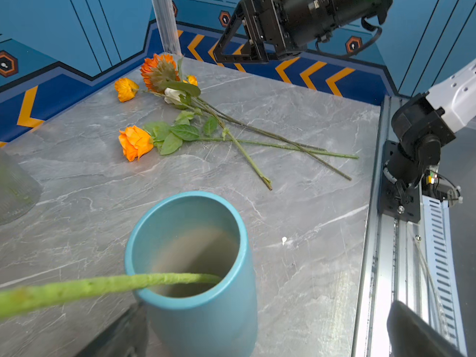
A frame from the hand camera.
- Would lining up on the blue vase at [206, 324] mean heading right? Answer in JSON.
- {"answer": false}
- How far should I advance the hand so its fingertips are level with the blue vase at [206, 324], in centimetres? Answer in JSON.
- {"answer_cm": 3.2}
